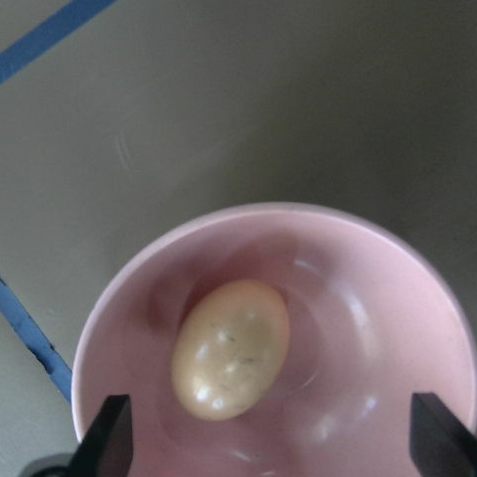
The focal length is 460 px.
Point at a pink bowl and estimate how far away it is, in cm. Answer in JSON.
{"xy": [381, 332], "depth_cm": 18.6}
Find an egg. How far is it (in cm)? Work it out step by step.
Location: (233, 340)
Opposite edges: (207, 419), (253, 280)
Size in pixels = √((253 − 207)² + (419 − 280)²) = 146 px
Real size ≈ 5.7 cm
Depth = focal length × real size ÷ size in pixels = 460 × 5.7 ÷ 146 = 18.0 cm
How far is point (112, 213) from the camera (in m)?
0.196
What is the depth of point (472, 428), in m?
0.153
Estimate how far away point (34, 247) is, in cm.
19.9
